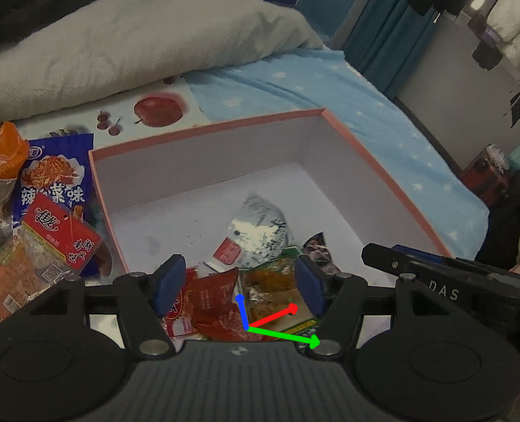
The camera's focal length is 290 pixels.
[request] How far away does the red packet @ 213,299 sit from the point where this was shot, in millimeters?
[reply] 274 mm
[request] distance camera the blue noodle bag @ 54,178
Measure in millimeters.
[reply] 281 mm
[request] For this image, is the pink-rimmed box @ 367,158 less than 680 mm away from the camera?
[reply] yes
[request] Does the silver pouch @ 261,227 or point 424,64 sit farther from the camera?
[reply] point 424,64
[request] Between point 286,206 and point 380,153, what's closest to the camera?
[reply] point 286,206
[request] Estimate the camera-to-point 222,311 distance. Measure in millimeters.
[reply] 288 mm
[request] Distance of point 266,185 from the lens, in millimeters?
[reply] 442 mm
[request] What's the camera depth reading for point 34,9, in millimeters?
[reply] 349 mm
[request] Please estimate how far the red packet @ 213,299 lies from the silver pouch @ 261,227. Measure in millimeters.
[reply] 144 mm
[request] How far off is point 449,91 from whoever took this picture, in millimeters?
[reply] 1716 mm
